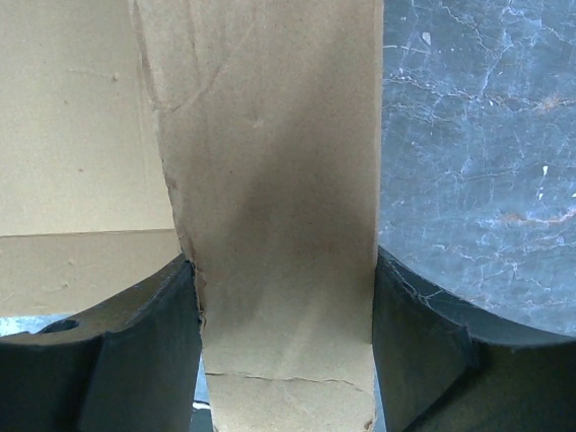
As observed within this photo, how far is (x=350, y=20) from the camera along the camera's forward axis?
9.2 centimetres

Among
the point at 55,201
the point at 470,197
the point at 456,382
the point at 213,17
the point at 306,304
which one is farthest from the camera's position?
the point at 470,197

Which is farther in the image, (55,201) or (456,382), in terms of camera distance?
(55,201)

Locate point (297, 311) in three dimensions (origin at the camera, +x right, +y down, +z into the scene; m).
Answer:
(0.003, 0.030, 0.127)

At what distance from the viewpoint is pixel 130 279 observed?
0.292 meters

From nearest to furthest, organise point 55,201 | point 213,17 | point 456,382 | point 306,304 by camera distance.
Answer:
point 456,382
point 213,17
point 306,304
point 55,201

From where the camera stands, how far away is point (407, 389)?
91 mm

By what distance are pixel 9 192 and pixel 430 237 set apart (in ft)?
1.047

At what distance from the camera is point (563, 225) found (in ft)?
1.183

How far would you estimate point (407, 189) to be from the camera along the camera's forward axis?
31.7 cm

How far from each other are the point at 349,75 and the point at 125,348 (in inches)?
3.06

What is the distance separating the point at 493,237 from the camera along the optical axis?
0.353 m

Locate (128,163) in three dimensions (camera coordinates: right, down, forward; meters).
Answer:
(-0.106, -0.035, 0.262)

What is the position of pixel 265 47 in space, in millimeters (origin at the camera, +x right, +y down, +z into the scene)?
(-5, -41, 94)

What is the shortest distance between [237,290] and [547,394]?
8.9cm

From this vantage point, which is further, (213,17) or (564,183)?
(564,183)

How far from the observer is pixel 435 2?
0.260 m

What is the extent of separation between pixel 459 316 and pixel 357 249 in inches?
1.67

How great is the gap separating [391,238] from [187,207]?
253mm

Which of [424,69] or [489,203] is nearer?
[424,69]

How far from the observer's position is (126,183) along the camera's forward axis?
26.7 cm

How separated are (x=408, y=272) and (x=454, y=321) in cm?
3.6

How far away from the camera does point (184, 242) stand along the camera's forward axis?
0.117m
